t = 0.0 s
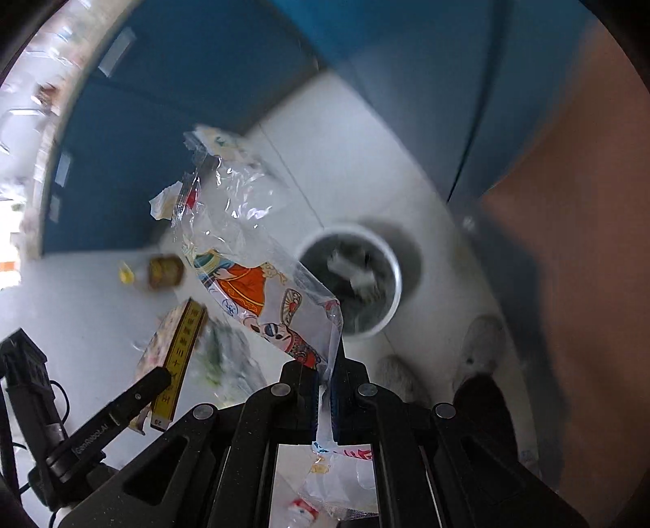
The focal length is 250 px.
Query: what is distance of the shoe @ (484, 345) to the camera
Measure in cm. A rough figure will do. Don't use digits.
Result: Fifty-six centimetres
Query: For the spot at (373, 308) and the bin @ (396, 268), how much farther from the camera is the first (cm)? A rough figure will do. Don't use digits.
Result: Ten centimetres
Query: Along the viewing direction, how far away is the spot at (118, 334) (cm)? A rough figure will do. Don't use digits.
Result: Eighty-one centimetres
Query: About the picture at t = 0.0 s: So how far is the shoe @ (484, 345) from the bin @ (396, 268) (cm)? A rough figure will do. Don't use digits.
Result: Thirty-eight centimetres
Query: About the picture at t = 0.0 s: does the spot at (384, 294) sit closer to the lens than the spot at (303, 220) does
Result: Yes
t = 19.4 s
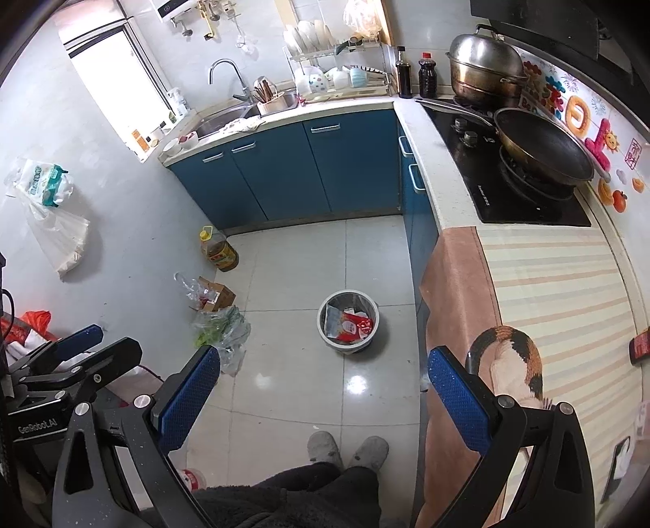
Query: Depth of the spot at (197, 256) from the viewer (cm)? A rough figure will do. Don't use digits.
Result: One hundred forty-four centimetres
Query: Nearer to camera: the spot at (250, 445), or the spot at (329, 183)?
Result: The spot at (250, 445)
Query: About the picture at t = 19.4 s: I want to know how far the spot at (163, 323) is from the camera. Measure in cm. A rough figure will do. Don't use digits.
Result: One hundred nine centimetres
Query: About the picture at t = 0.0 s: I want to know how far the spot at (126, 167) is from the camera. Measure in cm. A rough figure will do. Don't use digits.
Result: Sixty-four centimetres
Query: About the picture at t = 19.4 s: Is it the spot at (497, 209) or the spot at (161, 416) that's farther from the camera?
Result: The spot at (497, 209)
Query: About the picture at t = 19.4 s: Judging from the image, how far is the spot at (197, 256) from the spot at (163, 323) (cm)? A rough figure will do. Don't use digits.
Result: Fifty-one centimetres
